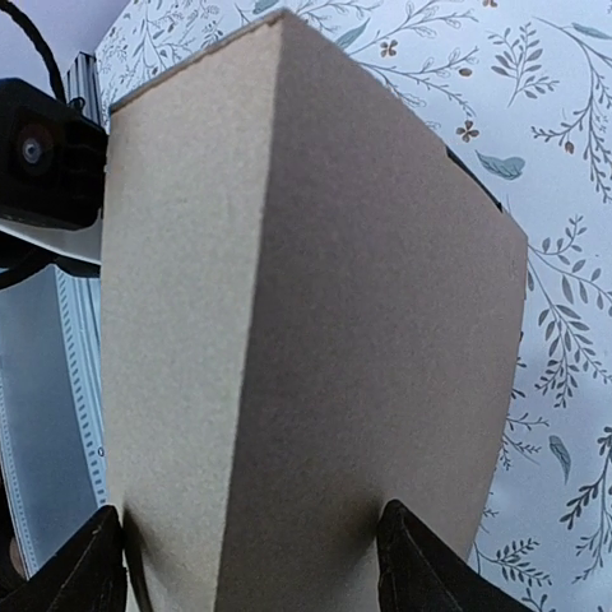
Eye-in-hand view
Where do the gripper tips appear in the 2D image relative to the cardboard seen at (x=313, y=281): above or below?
below
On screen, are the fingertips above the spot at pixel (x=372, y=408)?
no
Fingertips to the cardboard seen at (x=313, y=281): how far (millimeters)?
about 62 mm
